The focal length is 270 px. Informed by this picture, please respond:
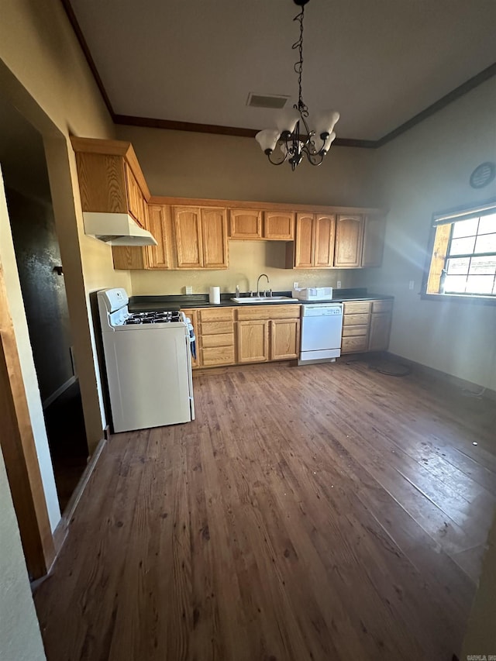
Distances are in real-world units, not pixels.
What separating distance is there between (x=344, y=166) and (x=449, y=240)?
6.41 feet

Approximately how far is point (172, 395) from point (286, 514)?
1307 millimetres

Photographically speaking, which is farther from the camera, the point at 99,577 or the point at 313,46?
the point at 313,46

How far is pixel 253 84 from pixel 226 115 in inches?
26.0

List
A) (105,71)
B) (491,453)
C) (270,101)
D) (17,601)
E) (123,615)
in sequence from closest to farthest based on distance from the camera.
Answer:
(17,601) → (123,615) → (491,453) → (105,71) → (270,101)

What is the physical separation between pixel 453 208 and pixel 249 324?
2.74m

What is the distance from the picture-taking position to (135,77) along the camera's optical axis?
8.70ft

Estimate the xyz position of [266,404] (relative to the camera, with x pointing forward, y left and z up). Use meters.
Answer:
(2.78, -0.19, -0.77)

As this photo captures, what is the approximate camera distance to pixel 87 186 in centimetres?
196

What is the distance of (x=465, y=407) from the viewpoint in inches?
105

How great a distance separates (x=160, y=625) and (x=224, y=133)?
4.67m

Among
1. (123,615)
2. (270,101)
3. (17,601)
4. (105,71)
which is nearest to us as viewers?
(17,601)

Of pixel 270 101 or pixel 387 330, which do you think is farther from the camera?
pixel 387 330

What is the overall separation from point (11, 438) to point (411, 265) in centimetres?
442

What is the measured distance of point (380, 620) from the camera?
3.42 ft

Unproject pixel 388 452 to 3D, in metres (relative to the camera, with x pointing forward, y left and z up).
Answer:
(2.00, -1.05, -0.91)

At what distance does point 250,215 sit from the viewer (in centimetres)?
367

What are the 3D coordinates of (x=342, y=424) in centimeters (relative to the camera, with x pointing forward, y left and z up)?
(239, -85, -84)

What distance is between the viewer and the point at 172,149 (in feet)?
11.8

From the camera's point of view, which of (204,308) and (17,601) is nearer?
(17,601)

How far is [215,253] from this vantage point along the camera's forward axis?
3637mm

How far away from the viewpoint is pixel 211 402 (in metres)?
2.84

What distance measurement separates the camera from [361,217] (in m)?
4.06
